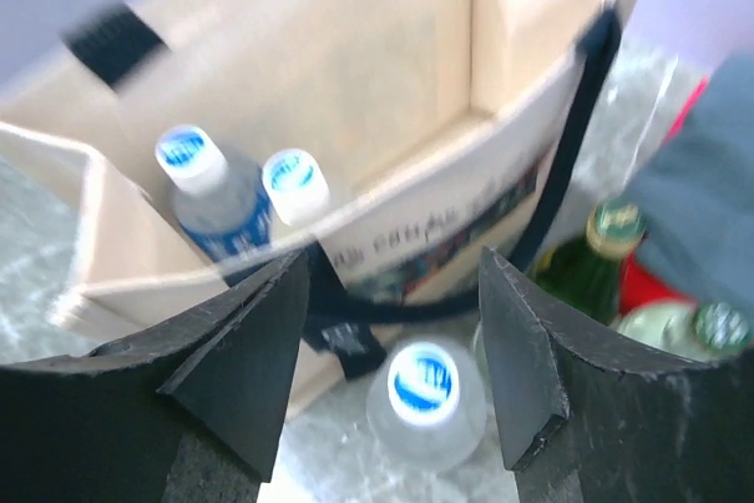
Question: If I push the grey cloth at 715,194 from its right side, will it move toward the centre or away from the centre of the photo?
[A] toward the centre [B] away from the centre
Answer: A

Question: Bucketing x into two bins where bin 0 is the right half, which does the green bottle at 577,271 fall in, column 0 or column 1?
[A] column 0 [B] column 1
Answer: A

